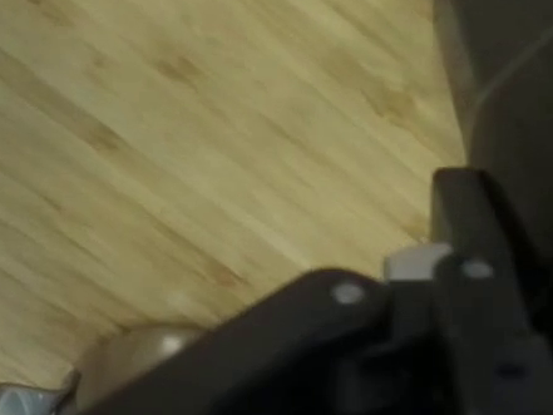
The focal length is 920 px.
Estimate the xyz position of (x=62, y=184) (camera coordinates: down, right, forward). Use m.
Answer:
(-0.008, -0.067, 0.293)

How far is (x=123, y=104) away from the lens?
27.7 cm

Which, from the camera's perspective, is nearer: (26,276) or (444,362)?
(444,362)

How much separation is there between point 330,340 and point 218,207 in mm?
183

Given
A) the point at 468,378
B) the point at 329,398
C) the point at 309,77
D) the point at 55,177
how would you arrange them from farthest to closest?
the point at 55,177
the point at 309,77
the point at 329,398
the point at 468,378

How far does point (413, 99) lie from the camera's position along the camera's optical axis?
269mm

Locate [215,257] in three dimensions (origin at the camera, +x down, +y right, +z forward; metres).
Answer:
(0.016, -0.020, 0.302)

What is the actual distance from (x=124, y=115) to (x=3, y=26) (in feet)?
0.141

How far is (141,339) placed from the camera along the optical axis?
1.017ft

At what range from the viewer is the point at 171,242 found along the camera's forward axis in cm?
30.1

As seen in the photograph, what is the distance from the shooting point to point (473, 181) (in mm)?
160

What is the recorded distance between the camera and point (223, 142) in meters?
0.281

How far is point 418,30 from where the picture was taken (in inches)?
10.15

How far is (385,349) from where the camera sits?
0.397 ft

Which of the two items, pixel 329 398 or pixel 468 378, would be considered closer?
pixel 468 378

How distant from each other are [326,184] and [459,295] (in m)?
0.166

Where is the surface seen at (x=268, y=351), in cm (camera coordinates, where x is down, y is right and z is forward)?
(1.7, -0.1, 10.9)

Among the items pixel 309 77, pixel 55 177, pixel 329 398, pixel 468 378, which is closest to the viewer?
pixel 468 378

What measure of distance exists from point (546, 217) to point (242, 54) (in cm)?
15.0

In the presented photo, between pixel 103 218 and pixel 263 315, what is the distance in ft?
0.618

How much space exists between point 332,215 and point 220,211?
36 mm

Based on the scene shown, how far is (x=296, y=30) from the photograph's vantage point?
26.1 centimetres
